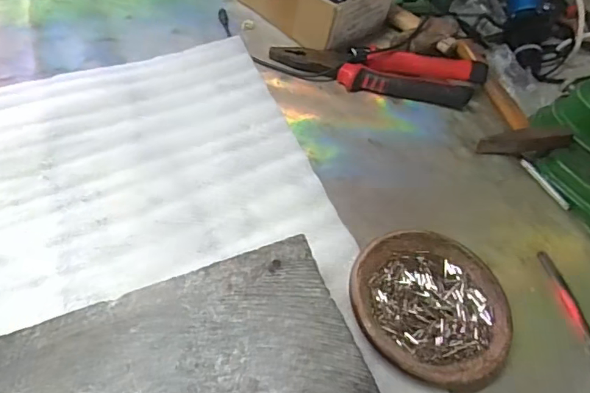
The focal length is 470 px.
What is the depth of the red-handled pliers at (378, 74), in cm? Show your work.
Edges: (269, 56), (483, 84)
Real size parallel to the image plane ~ 23.1 cm
Size in the image = sqrt((483 - 269)**2 + (84 - 56)**2) = 216 px
Distance = focal length * real size / size in the image = 470 * 23.1 / 216 = 50.3 cm
